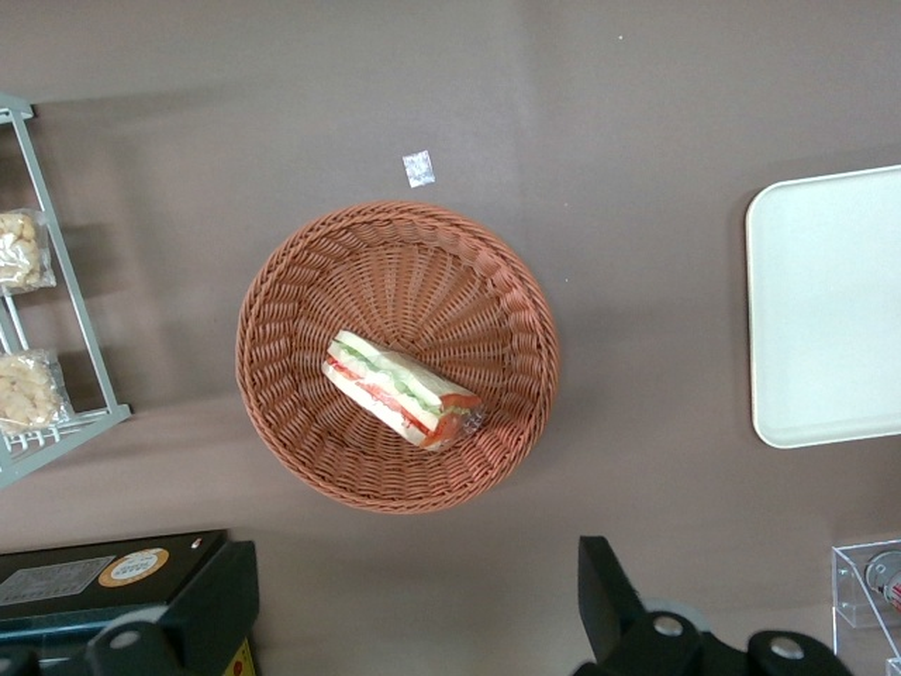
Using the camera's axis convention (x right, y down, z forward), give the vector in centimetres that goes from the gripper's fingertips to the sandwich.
(-3.2, -1.5, 29.1)
